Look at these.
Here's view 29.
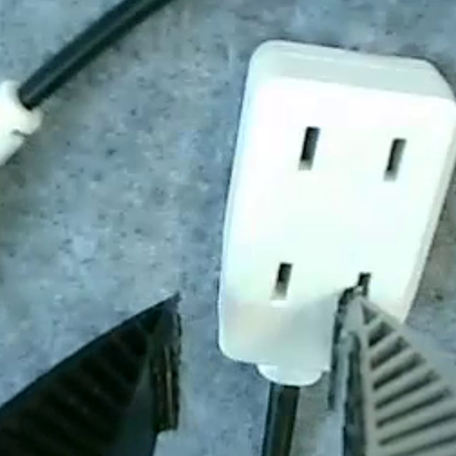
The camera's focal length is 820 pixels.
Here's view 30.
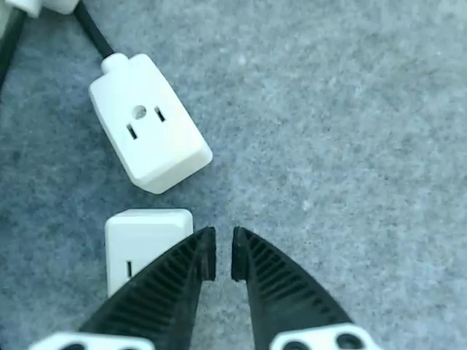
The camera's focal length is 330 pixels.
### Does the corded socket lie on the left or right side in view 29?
right

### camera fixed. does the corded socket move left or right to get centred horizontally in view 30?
right

